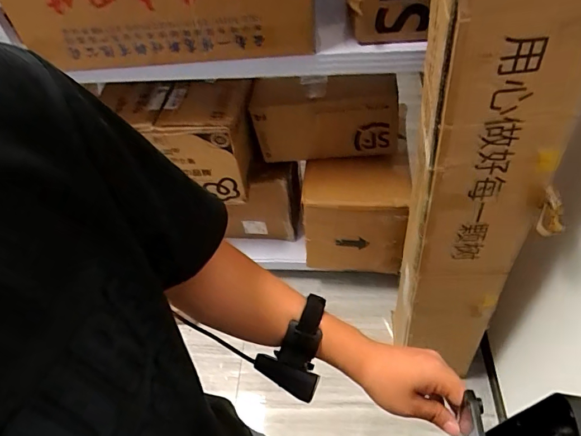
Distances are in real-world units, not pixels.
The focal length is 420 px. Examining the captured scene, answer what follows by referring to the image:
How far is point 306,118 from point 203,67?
37.1cm

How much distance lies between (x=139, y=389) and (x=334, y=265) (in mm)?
1188

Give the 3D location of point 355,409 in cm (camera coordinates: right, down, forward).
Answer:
(18.9, 55.9, 122.1)

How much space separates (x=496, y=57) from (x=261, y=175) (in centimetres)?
82.1

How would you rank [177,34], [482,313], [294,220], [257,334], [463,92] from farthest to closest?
[294,220], [482,313], [177,34], [463,92], [257,334]

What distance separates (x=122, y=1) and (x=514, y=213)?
80.5 cm

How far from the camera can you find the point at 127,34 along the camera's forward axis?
0.805 meters

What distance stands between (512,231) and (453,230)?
4.09 inches

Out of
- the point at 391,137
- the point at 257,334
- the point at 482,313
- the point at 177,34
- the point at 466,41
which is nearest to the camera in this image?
the point at 257,334

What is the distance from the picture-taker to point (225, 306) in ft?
1.358

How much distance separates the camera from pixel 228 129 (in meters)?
1.005

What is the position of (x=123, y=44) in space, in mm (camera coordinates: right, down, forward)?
(-329, -340, 822)

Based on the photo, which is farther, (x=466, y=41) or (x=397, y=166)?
(x=397, y=166)

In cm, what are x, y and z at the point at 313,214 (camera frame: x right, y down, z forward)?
(6.4, -0.9, 118.3)

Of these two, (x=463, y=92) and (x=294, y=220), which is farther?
(x=294, y=220)

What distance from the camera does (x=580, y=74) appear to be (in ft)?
1.776

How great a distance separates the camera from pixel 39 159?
0.711ft

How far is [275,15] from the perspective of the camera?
2.841ft

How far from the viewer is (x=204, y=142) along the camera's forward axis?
1037mm

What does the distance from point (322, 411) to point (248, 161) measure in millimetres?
777

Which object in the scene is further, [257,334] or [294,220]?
[294,220]

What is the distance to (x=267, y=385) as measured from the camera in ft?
4.172

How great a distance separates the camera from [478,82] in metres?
0.556
